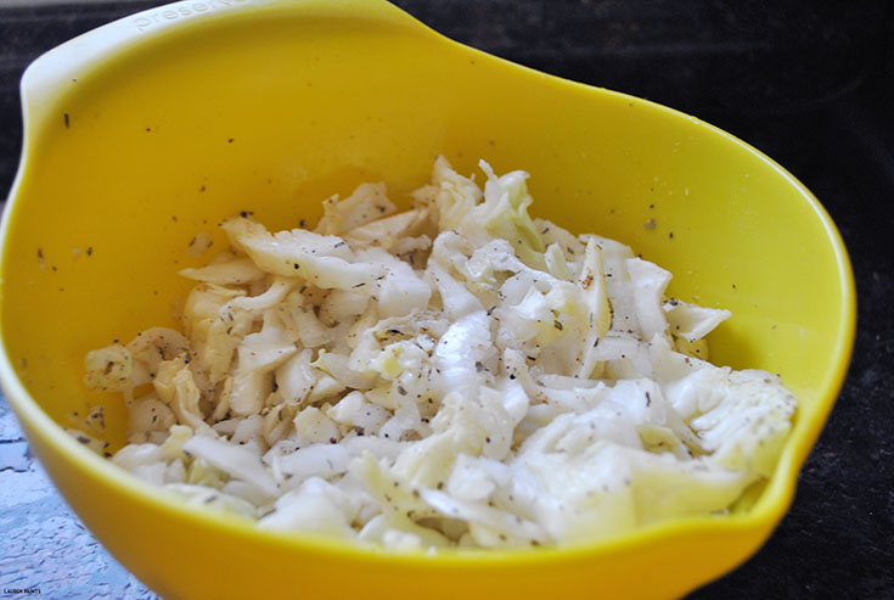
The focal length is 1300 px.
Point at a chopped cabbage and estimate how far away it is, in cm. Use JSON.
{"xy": [439, 381], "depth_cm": 32.1}
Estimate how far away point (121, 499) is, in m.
0.259
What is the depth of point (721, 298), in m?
0.356
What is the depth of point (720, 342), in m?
0.353
